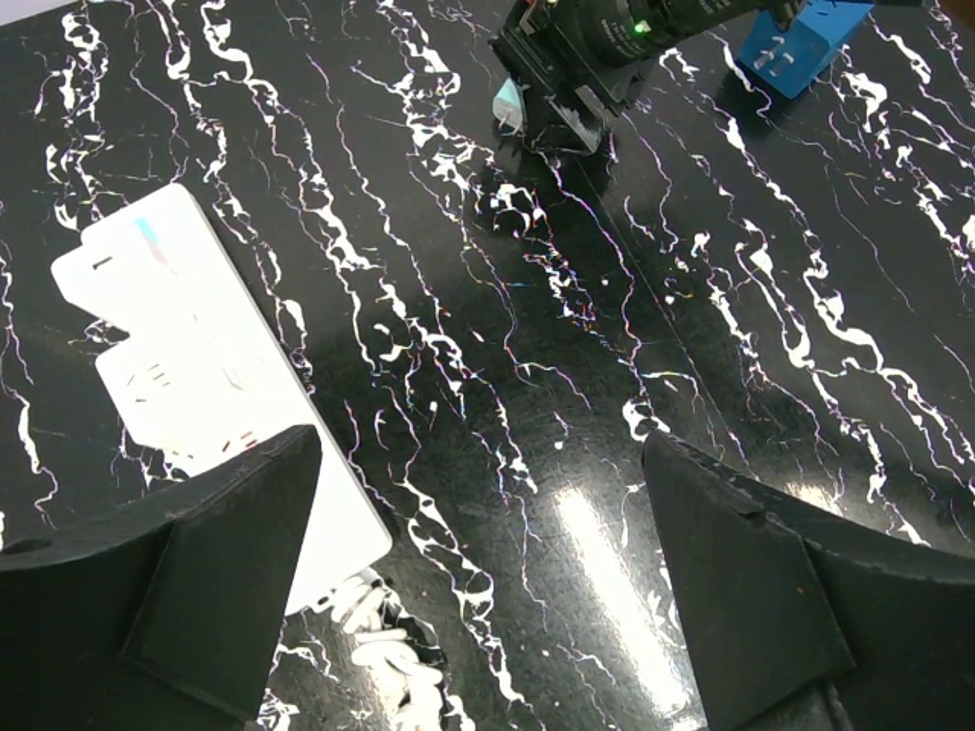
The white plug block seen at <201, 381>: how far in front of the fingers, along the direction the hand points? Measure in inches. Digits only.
4.8
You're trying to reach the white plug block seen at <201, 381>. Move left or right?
left
